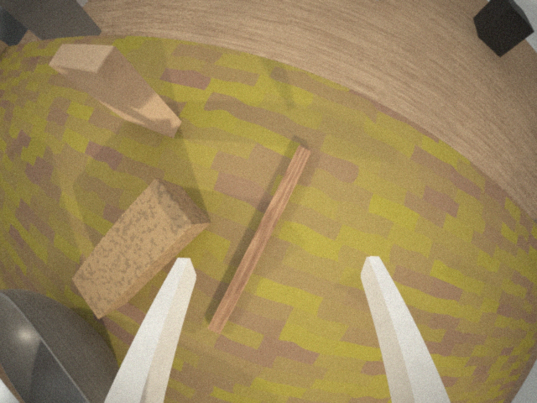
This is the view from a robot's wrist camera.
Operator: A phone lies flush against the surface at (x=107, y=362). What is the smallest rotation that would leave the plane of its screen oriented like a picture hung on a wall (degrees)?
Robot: Roughly 31°.
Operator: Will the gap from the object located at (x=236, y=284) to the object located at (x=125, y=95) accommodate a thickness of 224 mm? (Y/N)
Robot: N.
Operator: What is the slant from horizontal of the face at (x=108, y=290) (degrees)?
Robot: Roughly 0°.
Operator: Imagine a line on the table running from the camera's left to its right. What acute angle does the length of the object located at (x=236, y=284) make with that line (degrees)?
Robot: Roughly 64°.
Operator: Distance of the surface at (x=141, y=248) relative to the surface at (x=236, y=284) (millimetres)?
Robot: Roughly 82 mm.
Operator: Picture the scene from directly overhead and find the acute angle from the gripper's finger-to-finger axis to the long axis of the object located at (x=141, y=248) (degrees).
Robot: Roughly 41°.
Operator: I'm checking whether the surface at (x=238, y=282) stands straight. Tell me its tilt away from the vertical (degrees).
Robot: Roughly 90°.
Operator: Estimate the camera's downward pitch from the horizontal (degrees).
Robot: Roughly 86°.
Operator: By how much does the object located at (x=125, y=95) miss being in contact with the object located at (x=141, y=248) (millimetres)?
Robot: Roughly 47 mm.
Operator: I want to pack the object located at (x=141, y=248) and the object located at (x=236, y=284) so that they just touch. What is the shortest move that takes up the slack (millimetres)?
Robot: Roughly 38 mm.
